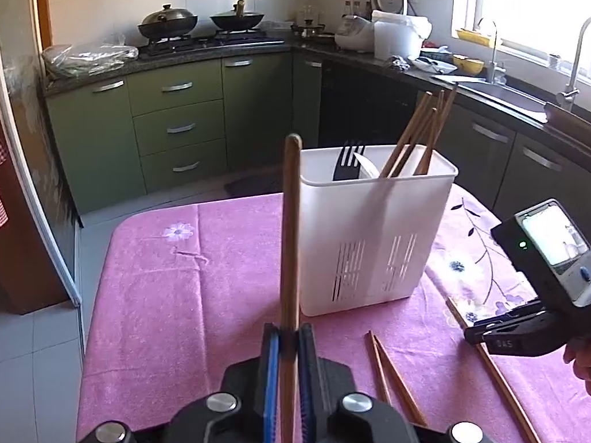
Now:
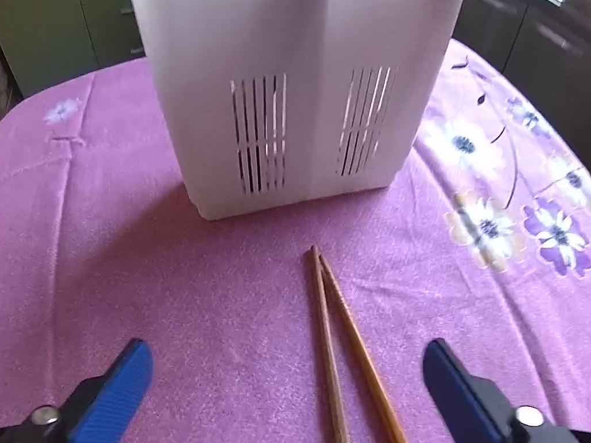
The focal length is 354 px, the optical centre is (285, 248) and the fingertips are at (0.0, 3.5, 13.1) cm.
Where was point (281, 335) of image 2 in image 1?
[356, 375]
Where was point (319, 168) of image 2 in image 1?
[372, 288]
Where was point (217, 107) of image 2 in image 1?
[331, 256]
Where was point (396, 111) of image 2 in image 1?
[415, 255]
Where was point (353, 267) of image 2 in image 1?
[392, 341]
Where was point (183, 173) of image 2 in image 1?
[288, 288]
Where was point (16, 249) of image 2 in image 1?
[166, 325]
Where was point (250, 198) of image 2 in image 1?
[335, 304]
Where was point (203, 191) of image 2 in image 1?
[310, 300]
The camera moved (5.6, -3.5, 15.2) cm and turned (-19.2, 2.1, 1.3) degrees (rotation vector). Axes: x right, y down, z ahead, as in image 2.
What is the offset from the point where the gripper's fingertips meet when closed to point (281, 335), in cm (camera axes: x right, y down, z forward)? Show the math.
In image 1: (356, 375)
Lens distortion: too large to triangulate
Depth by eye ≈ 17.6 cm
Right of the camera = (x - centre x) * depth / focal length = (281 - 285) * 17.6 / 354 = -0.2 cm
Down from the camera = (y - centre y) * depth / focal length = (335 - 248) * 17.6 / 354 = 4.3 cm
Offset = (right, down, depth) - fingertips = (-0.2, 4.3, 17.6) - (0.0, 3.5, 13.1) = (-0.2, 0.8, 4.5) cm
Would the fingertips close on that exact spot? no
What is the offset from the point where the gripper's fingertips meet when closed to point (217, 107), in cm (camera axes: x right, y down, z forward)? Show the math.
In image 1: (331, 256)
Lens distortion: small
With the camera's turn undone = (331, 256) rotated by (19.2, -2.1, -1.3) degrees = (319, 133)
Parallax in x = 319 - 217 = 102 px
Pixels from centre = 319 - 285 = 34 px
Depth = (focal length * move right - pixels from centre * move ahead) / parallax = (354 * 5.6 - 34 * 15.2) / 102 = (1982.4 - 516.8) / 102 = 1465.6 / 102 = 14.4 cm
Right of the camera ≈ -3.0 cm
Down from the camera ≈ -6.1 cm
Offset = (right, down, depth) - fingertips = (-3.0, -6.1, 14.4) - (0.0, 3.5, 13.1) = (-3.0, -9.6, 1.3) cm
Would the fingertips close on that exact spot? no
